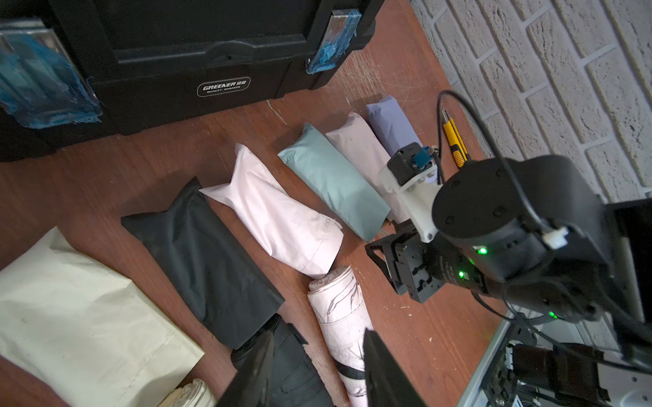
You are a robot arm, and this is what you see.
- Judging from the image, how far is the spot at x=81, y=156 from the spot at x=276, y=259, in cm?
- Roughly 22.2 cm.
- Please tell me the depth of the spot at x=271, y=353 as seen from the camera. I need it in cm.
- Around 8.6 cm.
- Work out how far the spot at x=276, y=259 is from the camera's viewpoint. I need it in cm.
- Roughly 28.9 cm.
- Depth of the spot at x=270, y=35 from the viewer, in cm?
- That's 22.0 cm.
